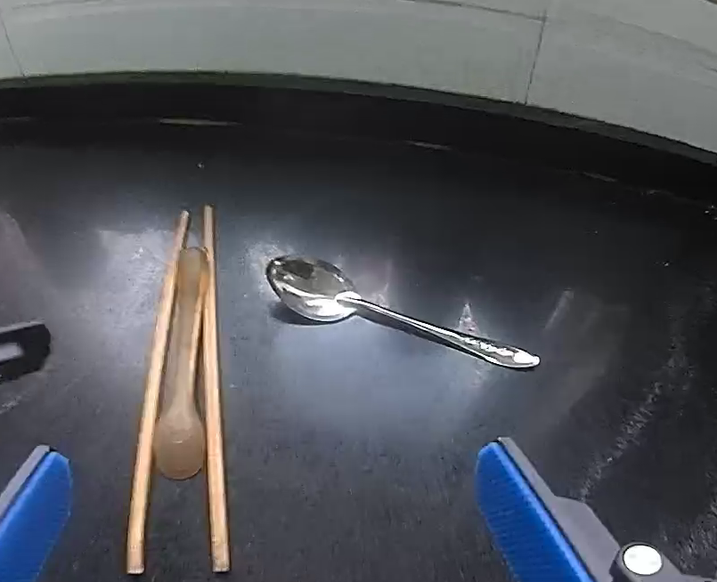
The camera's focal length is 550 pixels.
[INFO] farther of the spot at 624,12 and the spot at 122,503: the spot at 624,12
[INFO] farther object (the spot at 46,115 | the spot at 285,392): the spot at 46,115
[INFO] nearer the camera, the spot at 451,271 or the spot at 591,399: the spot at 591,399
[INFO] the spot at 275,236 z distance from camera: 14.1 inches
